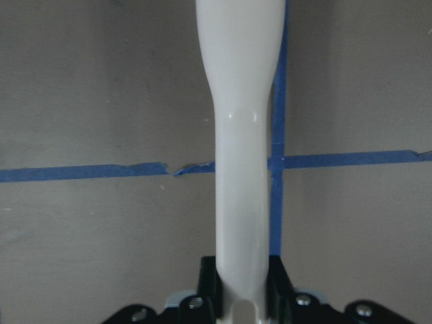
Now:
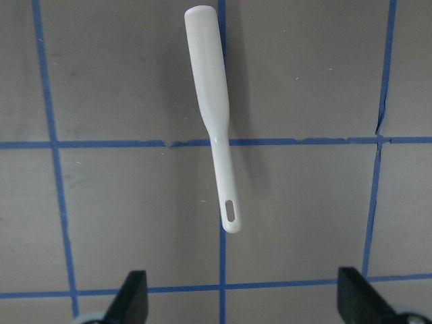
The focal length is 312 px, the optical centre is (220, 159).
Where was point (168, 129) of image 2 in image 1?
[172, 143]
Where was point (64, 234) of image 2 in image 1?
out of view
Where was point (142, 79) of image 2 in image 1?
[117, 45]
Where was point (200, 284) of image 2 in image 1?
out of view
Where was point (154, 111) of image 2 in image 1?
[143, 107]
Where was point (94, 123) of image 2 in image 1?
[30, 136]
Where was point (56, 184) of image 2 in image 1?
out of view
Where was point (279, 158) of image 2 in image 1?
[383, 189]
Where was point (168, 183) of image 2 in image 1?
[176, 240]
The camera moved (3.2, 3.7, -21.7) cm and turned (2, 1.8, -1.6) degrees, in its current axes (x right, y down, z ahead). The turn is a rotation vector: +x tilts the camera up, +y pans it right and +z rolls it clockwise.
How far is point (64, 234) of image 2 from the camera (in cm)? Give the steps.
Match in image 1: out of view, so can't triangulate
Depth by eye ≈ 47.3 cm
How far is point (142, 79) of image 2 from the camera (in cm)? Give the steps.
Match in image 1: (117, 45)
Lens distortion: small
Without the rotation = (117, 45) rotated by (-2, -1.8, 1.6) degrees = (110, 53)
Shift in x = 110 - 142 = -32 px
Pixels from centre = 110 - 220 = -110 px
Depth = (focal length * move right - pixels from centre * move ahead) / shift = (312 * 3.2 - (-110) * (-21.7)) / (-32) = (998.4 - 2387) / (-32) = -1388.6 / (-32) = 43.4 cm
